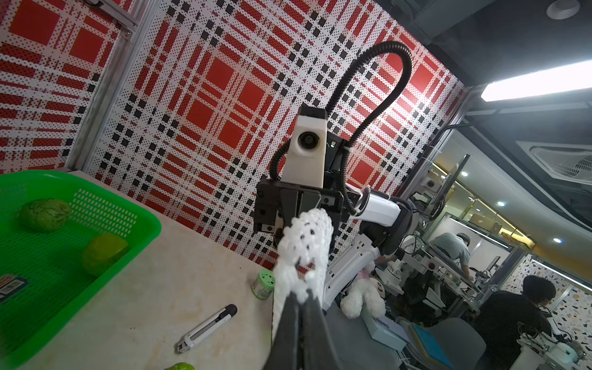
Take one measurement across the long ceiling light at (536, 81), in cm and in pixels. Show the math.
Real size ≈ 5.9 cm
Edge pixels: (535, 72), (539, 95)
Size in the image = √((539 − 535)² + (95 − 72)²) = 23 px
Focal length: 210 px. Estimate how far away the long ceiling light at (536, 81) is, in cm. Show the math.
Depth = focal length × real size ÷ size in the image = 210 × 5.9 ÷ 23 = 53.9 cm
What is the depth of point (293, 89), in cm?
70.3
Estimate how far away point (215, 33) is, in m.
0.645
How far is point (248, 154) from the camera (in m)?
0.734
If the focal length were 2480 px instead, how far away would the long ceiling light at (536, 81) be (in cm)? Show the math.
Depth = focal length × real size ÷ size in the image = 2480 × 5.9 ÷ 23 = 636.2 cm
